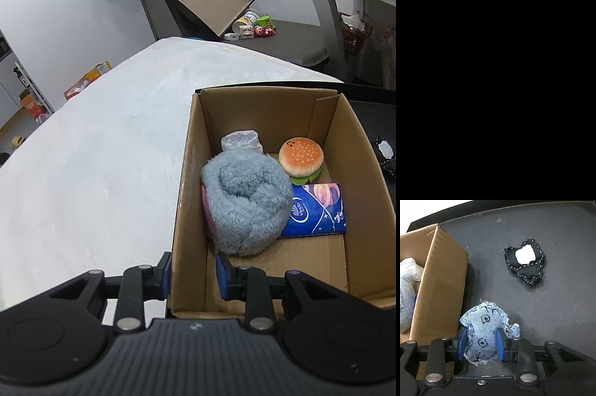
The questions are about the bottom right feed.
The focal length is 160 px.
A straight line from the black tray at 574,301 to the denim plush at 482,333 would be 13.3 cm long.
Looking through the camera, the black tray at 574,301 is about 19.6 cm away.
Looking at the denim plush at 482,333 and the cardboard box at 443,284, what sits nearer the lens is the denim plush.
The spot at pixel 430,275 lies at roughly 16.4 cm from the camera.
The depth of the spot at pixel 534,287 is 21.8 cm.
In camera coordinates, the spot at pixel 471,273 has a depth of 25.7 cm.
